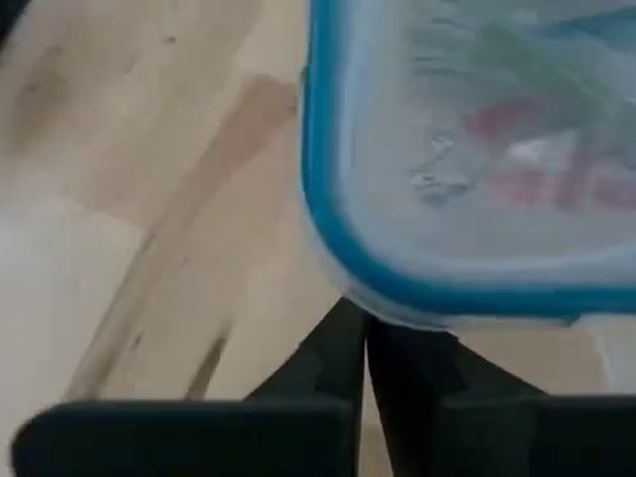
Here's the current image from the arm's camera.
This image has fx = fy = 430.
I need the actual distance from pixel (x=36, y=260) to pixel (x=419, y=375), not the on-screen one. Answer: 145 mm
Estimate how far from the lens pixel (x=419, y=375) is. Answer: 64 mm
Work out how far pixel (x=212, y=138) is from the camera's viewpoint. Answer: 159 mm
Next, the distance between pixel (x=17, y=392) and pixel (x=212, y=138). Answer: 108 mm
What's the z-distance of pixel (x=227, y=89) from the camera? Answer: 164 mm
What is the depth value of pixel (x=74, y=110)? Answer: 166 mm
